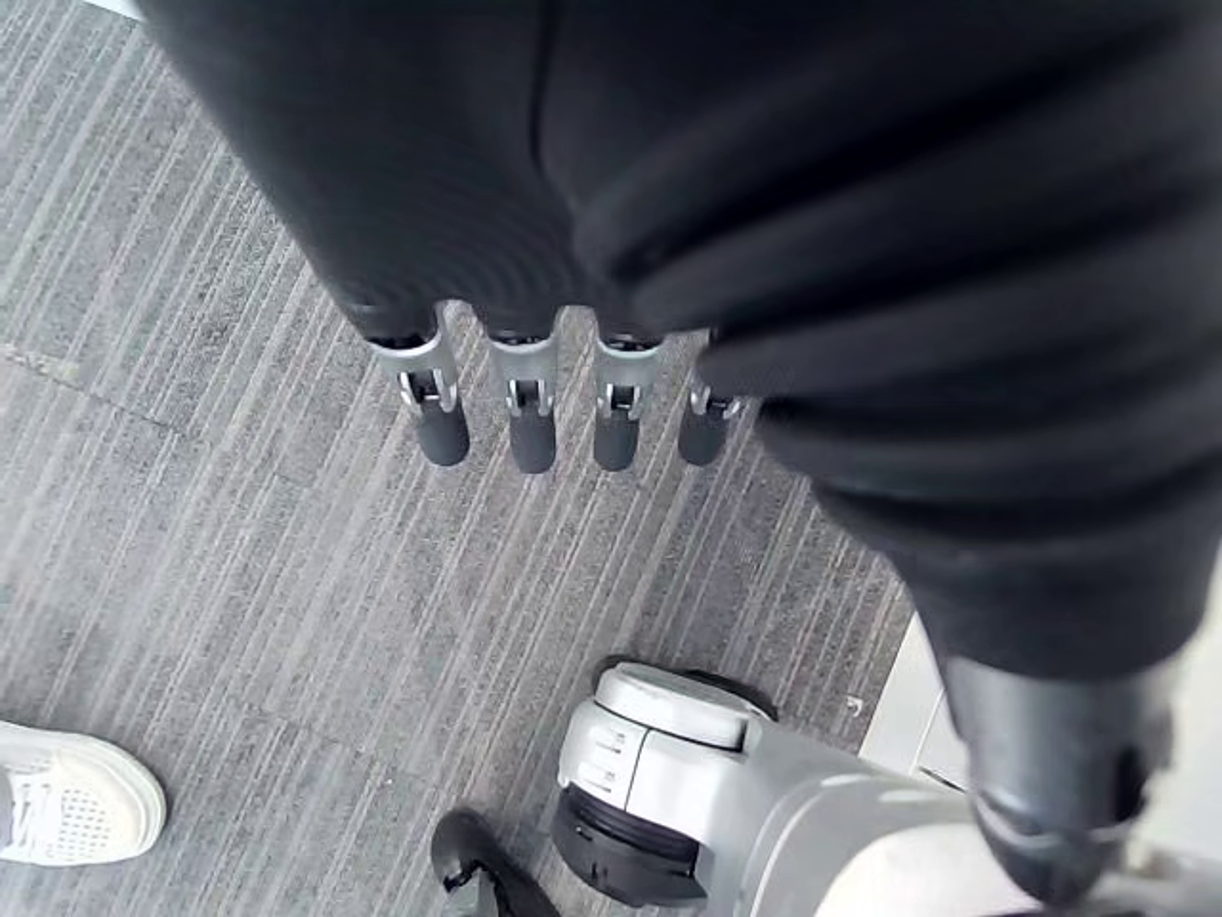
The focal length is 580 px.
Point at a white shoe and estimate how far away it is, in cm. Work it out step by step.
Location: (86, 801)
Edges: (83, 736), (83, 864)
Apparent span = 864 − 736 = 128 px
Physical span ≈ 11.8 cm
Depth = focal length × physical span / apparent span = 580 × 11.8 / 128 = 53.5 cm
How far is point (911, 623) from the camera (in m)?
0.569
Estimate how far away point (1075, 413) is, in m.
0.061
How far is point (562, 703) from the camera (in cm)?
56.5
